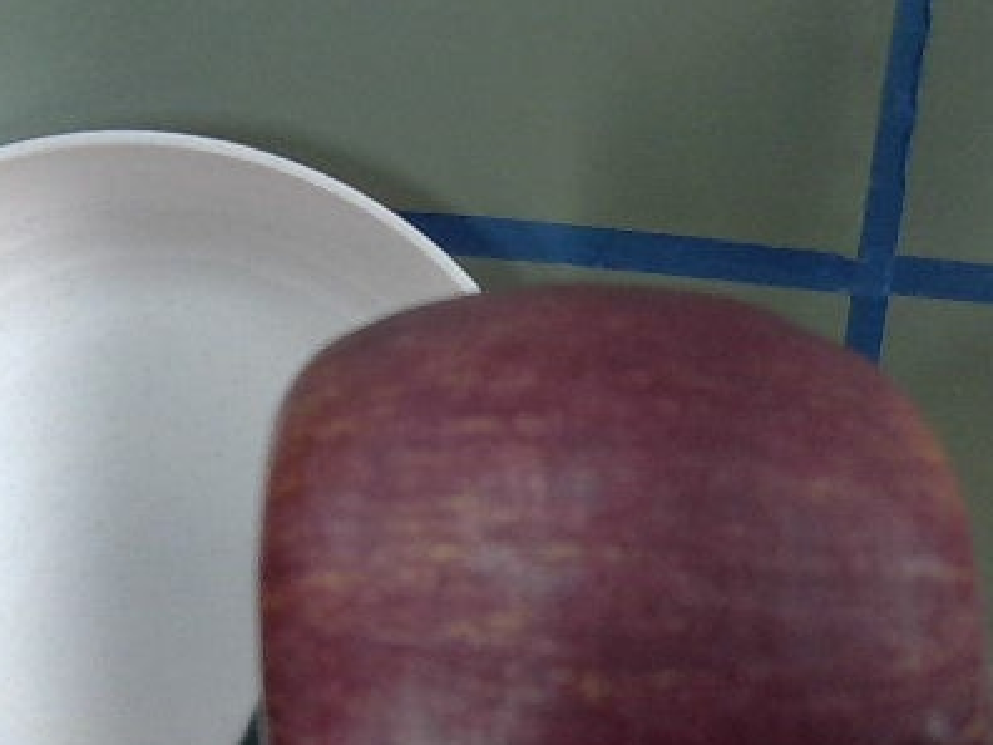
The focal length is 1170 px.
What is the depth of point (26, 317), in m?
0.272
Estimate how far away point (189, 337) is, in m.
0.280
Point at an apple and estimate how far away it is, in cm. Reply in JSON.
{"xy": [628, 693], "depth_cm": 9.5}
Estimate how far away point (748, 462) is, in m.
0.101
